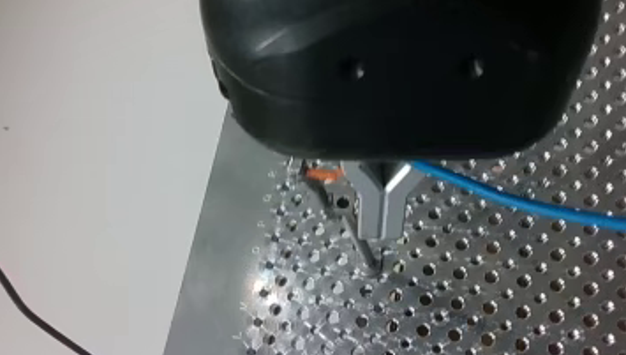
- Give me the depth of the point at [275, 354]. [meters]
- It's about 0.353 meters away.
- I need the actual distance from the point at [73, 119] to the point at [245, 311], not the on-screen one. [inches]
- They're about 9.5 inches apart.
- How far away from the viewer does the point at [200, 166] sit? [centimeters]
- I'd estimate 42.4 centimeters.
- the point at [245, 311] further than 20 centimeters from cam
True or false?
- true
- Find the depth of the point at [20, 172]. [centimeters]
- I'd say 46.8 centimeters.
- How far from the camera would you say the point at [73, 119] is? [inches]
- It's about 18.8 inches away.
